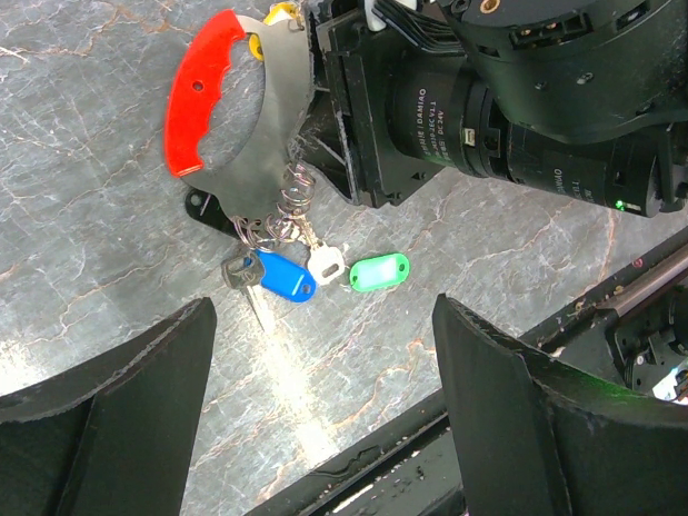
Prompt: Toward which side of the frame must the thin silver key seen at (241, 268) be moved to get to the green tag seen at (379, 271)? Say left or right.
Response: right

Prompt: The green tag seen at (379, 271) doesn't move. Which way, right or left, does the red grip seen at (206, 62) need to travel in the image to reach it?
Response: right

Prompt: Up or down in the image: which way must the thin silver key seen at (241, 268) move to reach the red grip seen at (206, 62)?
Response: up

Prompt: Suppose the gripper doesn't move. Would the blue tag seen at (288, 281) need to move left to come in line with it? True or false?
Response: False

